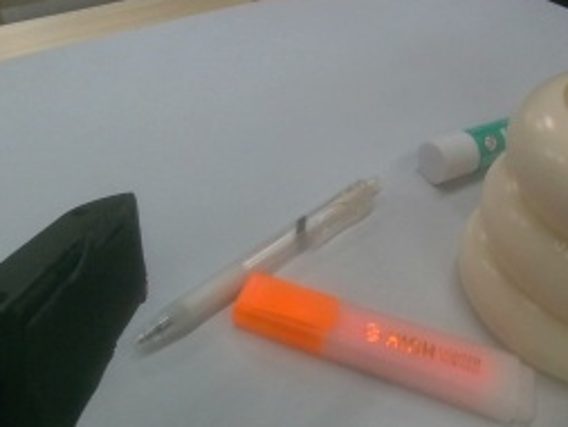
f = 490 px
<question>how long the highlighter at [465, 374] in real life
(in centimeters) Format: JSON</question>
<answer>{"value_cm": 12.0}</answer>
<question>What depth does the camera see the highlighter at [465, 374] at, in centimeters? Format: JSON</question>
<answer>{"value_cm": 18.4}</answer>
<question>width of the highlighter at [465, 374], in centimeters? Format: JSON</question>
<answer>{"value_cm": 2.3}</answer>
